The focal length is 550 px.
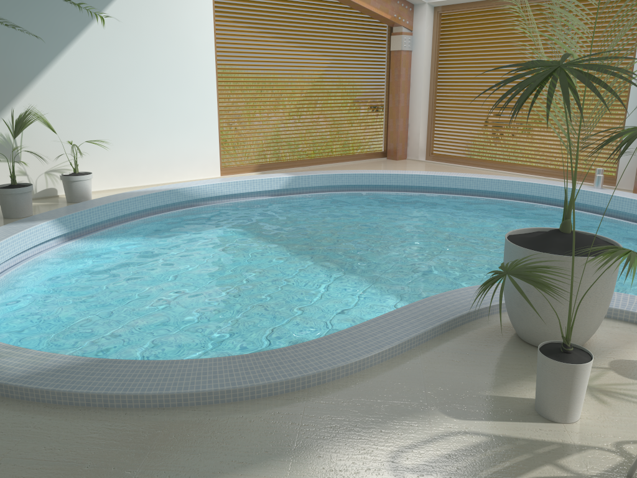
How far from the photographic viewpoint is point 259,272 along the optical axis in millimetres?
5502

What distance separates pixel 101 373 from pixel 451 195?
738 centimetres

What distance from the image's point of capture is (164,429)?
2596 mm

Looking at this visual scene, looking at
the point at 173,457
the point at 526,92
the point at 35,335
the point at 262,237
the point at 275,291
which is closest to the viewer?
the point at 526,92

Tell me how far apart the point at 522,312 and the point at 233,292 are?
2.59 metres

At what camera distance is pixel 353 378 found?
3.05 metres

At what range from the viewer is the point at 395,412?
2.74 metres

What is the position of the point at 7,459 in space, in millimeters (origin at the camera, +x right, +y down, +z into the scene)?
(-1347, 952, 2388)

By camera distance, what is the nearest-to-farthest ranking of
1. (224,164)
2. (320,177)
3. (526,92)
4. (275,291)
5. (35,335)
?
1. (526,92)
2. (35,335)
3. (275,291)
4. (320,177)
5. (224,164)

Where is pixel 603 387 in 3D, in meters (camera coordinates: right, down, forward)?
(1.53, 0.80, 2.97)

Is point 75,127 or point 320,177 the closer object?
point 75,127

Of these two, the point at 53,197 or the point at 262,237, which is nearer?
the point at 262,237

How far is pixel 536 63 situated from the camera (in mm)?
2183

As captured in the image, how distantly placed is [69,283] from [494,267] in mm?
4184

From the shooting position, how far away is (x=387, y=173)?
31.0 ft

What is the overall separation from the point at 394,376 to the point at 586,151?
25.3 ft

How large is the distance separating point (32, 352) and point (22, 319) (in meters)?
1.44

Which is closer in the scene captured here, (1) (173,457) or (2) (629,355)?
(1) (173,457)

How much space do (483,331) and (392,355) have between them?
75 centimetres

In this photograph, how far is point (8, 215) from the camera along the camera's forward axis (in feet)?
21.5

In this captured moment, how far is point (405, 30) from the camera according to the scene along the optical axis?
1096cm

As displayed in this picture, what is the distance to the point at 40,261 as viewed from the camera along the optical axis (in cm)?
582

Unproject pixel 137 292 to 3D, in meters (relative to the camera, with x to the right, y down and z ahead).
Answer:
(-1.63, 0.49, 4.97)
